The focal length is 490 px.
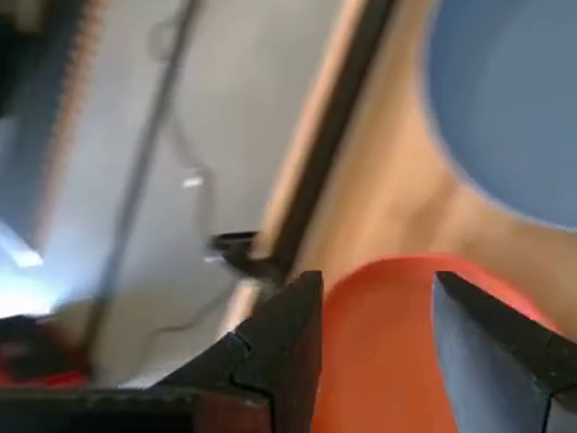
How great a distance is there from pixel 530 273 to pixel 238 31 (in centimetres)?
151.5

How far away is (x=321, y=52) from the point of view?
141.5 centimetres

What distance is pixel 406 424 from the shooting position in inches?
13.16

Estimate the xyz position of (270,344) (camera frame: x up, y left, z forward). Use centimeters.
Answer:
(-1.8, 0.2, 7.1)

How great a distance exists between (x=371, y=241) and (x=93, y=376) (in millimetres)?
2015

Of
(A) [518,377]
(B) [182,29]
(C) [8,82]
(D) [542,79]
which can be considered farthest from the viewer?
(C) [8,82]

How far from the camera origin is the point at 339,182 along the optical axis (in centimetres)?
37.6

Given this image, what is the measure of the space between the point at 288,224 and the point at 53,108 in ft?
7.426

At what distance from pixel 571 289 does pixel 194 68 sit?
1.659m

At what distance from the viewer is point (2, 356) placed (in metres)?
1.990

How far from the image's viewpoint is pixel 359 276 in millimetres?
332

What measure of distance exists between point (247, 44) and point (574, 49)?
4.721 feet

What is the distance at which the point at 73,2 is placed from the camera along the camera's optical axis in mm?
2229

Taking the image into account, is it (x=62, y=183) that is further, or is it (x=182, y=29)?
(x=62, y=183)

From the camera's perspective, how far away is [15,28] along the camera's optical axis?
97.44 inches

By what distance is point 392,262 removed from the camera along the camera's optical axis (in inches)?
12.46

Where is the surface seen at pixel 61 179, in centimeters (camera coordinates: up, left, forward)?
(16.7, 100.3, 228.9)

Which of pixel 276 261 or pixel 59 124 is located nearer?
pixel 276 261

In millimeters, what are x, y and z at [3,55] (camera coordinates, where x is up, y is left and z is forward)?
(768, 1341, 2448)

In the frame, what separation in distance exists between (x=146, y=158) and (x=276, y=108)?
653 mm

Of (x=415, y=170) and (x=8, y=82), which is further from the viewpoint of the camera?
(x=8, y=82)

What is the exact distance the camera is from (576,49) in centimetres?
26.9

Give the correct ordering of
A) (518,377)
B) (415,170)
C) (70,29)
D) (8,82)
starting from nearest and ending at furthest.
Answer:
1. (518,377)
2. (415,170)
3. (70,29)
4. (8,82)
